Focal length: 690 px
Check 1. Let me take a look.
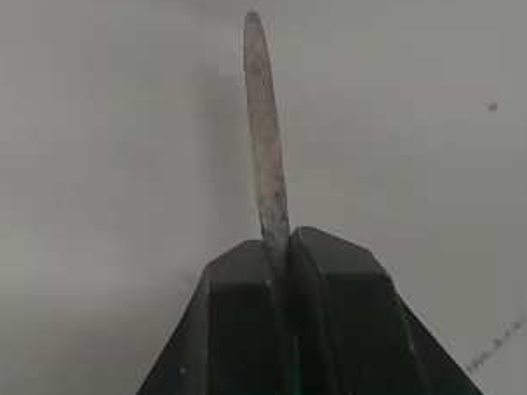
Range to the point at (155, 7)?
Approx. 5.2 inches.
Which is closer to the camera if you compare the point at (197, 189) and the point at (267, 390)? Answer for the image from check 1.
The point at (267, 390).
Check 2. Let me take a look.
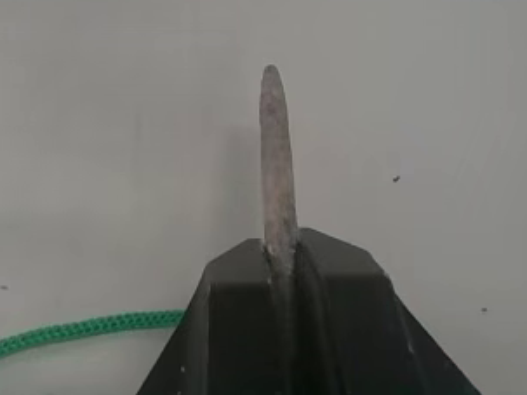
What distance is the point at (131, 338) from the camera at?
Approx. 4.3 inches.
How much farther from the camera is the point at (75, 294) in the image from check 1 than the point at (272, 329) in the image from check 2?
1.5 inches.
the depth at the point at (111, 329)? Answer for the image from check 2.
Approx. 4.2 inches.
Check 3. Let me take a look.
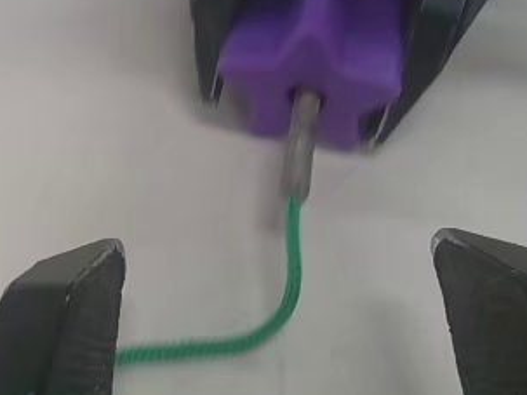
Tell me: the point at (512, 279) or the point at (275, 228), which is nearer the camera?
The point at (512, 279).
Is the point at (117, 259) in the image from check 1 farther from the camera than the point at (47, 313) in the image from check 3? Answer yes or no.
Yes.
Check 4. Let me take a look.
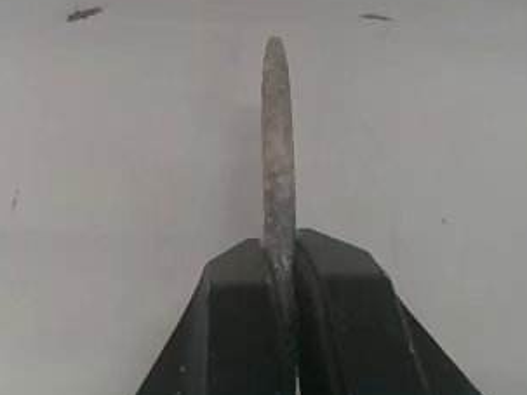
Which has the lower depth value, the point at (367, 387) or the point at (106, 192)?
The point at (367, 387).
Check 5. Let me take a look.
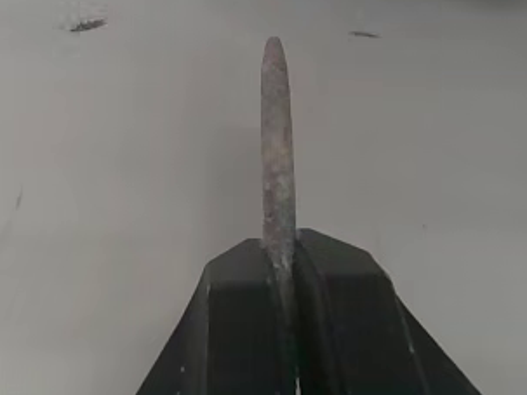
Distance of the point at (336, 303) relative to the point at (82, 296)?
Approx. 2.4 inches.
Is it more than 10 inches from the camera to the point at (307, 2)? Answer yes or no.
No.
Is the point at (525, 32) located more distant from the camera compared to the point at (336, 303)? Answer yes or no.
Yes.
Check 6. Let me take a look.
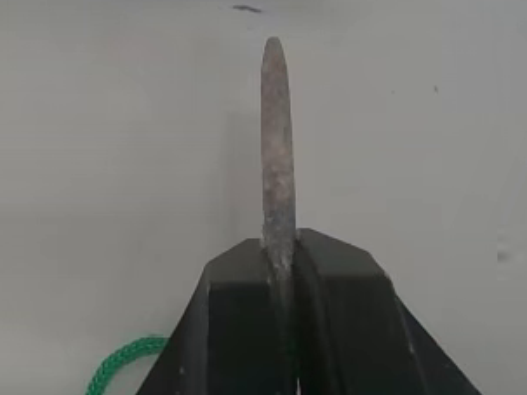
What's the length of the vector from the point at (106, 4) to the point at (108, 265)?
Approx. 2.4 inches.
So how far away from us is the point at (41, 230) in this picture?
Approx. 4.8 inches.
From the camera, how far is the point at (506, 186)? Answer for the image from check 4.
Approx. 5.0 inches.
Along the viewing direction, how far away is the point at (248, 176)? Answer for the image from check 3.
Approx. 5.3 inches.
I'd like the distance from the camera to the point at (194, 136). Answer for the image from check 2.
Approx. 5.0 inches.
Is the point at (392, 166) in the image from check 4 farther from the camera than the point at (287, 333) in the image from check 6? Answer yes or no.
Yes.
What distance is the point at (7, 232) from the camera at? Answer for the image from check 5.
Approx. 4.9 inches.
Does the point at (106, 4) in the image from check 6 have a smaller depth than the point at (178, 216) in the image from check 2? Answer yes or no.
No.
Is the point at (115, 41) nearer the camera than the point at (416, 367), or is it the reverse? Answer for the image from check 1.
The point at (416, 367).
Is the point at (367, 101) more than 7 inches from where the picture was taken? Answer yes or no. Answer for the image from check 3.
No.
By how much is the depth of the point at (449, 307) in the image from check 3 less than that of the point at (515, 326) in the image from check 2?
1.1 inches.
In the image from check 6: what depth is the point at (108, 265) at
Approx. 4.7 inches.
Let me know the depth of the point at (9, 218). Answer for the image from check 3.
Approx. 4.9 inches.
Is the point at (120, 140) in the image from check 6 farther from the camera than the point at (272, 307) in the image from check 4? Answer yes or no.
Yes.
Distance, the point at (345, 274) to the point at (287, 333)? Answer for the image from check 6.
Approx. 0.4 inches.
